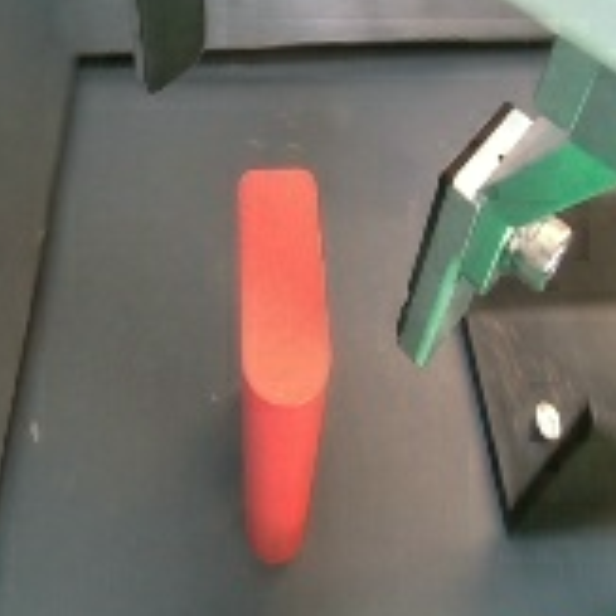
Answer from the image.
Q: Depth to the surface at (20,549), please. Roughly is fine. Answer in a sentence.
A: The distance between the lens and the surface at (20,549) is 23 centimeters.
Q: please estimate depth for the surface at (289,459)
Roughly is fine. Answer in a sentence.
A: In this image, the depth of the surface at (289,459) is roughly 17 centimeters.
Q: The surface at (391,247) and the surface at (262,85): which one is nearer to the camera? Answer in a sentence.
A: Comparing the surface at (391,247) and the surface at (262,85), the smaller distance from the camera belongs to the surface at (391,247).
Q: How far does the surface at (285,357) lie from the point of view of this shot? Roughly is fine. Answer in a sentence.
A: In this image, the depth of the surface at (285,357) is roughly 16 centimeters.
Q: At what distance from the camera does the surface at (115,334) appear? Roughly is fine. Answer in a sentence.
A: The camera is separated from the surface at (115,334) by 27 centimeters.
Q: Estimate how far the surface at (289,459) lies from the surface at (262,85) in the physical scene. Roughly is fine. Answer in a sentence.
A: In the real scene, the surface at (262,85) and the surface at (289,459) are separated by 23 centimeters, point to point.
